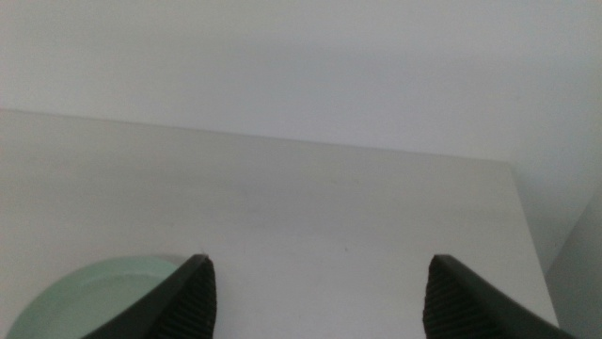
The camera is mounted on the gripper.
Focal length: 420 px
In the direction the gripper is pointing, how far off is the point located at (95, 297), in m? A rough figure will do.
approximately 0.28m
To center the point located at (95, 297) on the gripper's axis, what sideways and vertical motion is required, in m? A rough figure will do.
0.23m to the left, then 0.21m down
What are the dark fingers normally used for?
They are used to grip and hold objects.
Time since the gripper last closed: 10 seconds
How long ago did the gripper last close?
The gripper last closed 10 seconds ago.
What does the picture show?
A pale, flat surface with a round, light green object partly in view at the lower left and two dark gripper fingers at the bottom edge.
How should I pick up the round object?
Grip it gently by its rim and keep it level as you lift.
